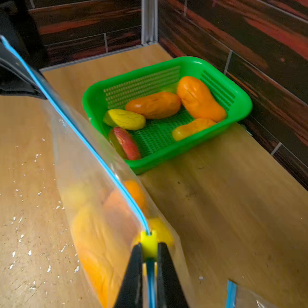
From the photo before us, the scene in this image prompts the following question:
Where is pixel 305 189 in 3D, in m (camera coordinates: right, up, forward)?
(0.339, -0.074, 0.443)

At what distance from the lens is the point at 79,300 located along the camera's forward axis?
12.26 inches

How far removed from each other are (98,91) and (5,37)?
1.094ft

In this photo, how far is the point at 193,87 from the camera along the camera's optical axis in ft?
1.624

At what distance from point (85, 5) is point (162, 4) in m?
0.289

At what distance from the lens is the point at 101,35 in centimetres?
76.0

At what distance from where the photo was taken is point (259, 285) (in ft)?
1.113

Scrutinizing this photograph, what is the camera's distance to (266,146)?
507 mm

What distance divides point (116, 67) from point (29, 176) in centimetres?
47.0

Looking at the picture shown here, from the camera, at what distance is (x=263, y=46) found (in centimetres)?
41.2

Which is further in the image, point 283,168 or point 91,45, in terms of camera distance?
point 91,45

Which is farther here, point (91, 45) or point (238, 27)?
point (91, 45)

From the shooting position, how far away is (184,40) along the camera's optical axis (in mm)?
657

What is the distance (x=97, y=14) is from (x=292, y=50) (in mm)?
670

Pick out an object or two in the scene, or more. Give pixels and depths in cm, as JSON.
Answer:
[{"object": "yellow slider", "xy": [148, 239], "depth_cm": 8.2}]

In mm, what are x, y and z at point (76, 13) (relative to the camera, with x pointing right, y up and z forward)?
(-290, 490, 667)

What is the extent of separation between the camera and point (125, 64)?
0.707m

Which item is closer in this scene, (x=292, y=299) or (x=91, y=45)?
(x=292, y=299)
